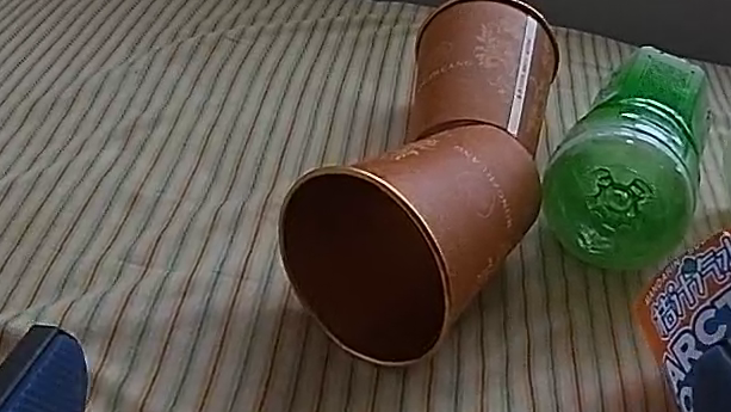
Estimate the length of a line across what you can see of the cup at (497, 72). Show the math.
Actual size ≈ 6.4 cm
Opposite edges: (415, 62), (553, 79)
Apparent size = √((553 − 415)² + (79 − 62)²) = 139 px
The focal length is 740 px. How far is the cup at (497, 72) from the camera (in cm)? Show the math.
Distance from the camera = focal length × actual size / apparent size = 740 × 6.4 / 139 = 34.1 cm
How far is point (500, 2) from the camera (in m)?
0.351
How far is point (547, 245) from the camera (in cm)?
32.0
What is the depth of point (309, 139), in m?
0.352
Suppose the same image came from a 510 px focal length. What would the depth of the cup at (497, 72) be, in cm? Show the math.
Distance from the camera = focal length × actual size / apparent size = 510 × 6.4 / 139 = 23.5 cm
